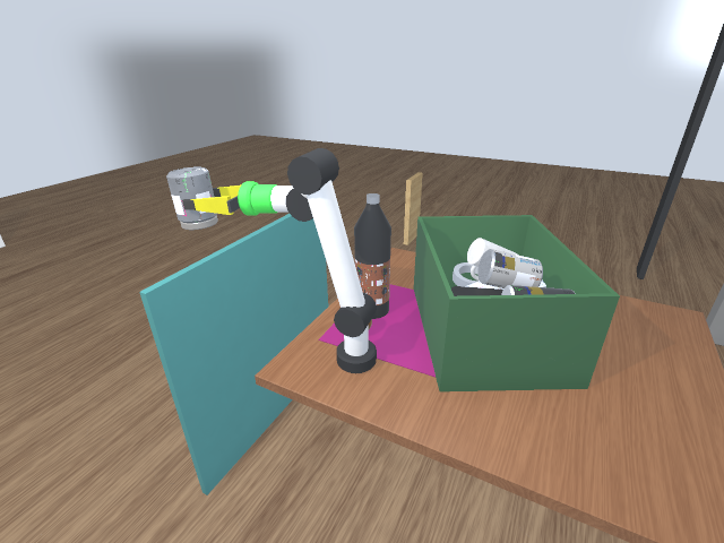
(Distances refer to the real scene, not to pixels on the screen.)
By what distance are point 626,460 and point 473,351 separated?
0.972 feet

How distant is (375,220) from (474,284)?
0.271m

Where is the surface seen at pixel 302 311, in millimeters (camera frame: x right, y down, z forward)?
(-223, 151, 1530)

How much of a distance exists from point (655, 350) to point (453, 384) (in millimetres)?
501

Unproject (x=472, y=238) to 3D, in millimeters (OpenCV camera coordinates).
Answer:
(294, -89, 1087)

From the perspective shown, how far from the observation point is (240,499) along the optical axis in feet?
4.106

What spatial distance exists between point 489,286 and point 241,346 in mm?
764

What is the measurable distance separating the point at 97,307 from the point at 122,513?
1.324 metres

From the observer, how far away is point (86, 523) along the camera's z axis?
3.911 feet

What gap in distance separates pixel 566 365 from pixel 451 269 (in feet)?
1.361

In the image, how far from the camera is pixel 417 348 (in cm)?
93.3

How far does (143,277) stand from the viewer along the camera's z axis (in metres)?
2.483

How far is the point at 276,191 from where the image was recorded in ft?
2.576

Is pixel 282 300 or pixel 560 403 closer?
pixel 560 403

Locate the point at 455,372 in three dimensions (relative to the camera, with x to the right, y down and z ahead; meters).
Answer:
(0.182, 0.197, 0.795)

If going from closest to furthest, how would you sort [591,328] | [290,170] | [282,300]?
[290,170] < [591,328] < [282,300]

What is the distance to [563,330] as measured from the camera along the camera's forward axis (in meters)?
0.751

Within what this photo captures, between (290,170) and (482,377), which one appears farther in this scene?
(482,377)

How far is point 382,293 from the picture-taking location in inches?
39.83

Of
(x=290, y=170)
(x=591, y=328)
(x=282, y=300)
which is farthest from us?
(x=282, y=300)

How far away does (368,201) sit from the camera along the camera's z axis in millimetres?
926

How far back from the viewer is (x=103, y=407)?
157.8cm
